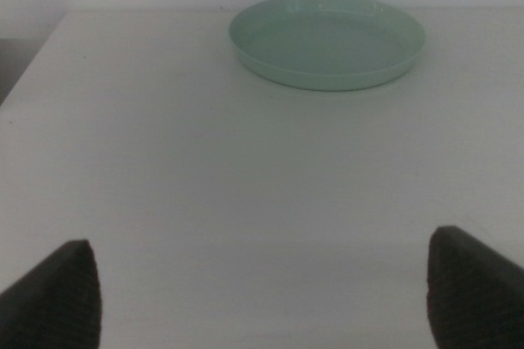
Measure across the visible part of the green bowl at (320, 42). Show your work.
True span ≈ 18.1 cm
Opposite edges: (233, 43), (423, 43)
Span in pixels = 423 − 233 = 190 px
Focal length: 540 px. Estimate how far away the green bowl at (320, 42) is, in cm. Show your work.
Distance = focal length × true span ÷ span in pixels = 540 × 18.1 ÷ 190 = 51.4 cm
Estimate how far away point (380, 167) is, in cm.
37.8
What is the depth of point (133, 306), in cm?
28.1
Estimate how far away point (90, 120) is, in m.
0.434
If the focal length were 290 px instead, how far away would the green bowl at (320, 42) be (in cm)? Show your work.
Distance = focal length × true span ÷ span in pixels = 290 × 18.1 ÷ 190 = 27.6 cm
